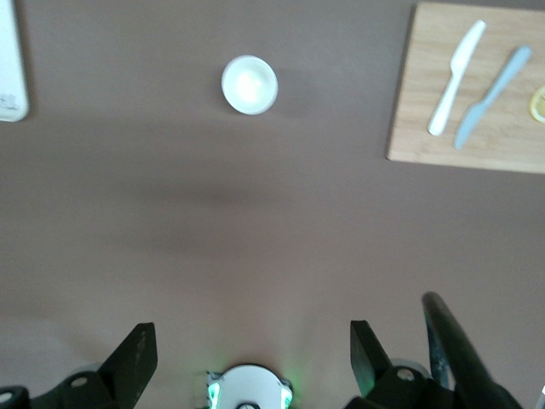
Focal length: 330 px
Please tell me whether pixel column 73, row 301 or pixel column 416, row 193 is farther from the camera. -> pixel column 73, row 301
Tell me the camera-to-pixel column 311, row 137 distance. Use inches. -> 22.2 inches
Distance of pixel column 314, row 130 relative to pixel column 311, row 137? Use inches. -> 0.5 inches
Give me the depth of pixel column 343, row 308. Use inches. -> 26.4 inches
